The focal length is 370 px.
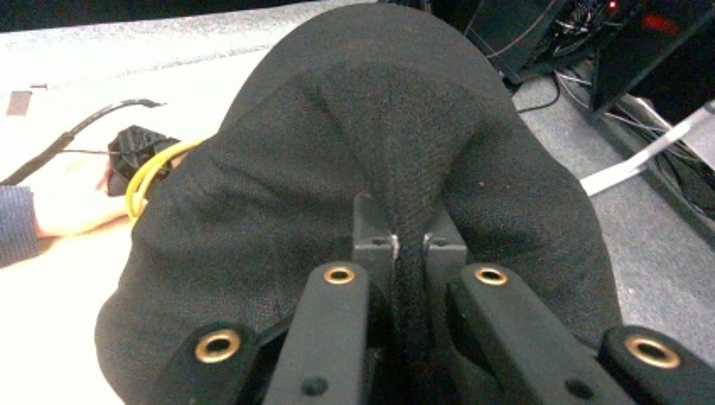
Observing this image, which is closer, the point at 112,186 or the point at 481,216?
the point at 481,216

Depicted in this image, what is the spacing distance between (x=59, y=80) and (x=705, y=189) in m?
2.485

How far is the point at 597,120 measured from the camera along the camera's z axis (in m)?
1.679

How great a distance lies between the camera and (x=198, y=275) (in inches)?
4.65

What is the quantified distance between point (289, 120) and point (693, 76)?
6.799ft

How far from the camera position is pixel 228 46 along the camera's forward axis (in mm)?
1306

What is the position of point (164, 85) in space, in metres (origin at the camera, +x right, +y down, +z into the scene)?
(-0.280, -0.170, 0.530)

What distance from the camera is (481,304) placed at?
65mm

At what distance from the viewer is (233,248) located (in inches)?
4.73

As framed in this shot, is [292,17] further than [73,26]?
Yes

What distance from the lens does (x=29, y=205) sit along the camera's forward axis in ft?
1.199

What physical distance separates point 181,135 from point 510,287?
51.2cm

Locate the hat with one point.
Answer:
(405, 169)

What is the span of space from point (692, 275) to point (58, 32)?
7.684 feet

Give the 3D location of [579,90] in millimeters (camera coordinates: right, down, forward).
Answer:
(1070, -538, 1753)

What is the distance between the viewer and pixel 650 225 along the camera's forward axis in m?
1.420

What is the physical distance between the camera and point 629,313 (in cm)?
120.4

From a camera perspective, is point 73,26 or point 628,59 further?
point 628,59
